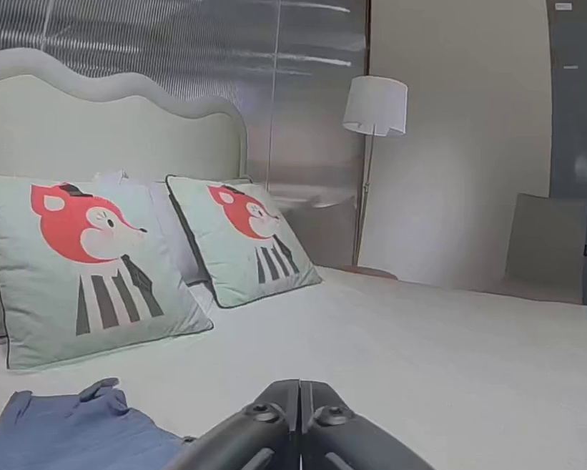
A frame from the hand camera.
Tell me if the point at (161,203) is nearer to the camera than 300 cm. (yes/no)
Yes.
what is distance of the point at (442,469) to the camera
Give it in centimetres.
It's about 40.4 cm away.
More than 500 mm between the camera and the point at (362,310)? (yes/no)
Yes.
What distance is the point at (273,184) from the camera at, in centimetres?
The camera is 205.6 cm from the point at (273,184).
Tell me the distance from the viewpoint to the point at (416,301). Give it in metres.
1.119 m.
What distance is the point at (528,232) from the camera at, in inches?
Roughly 68.6 in.
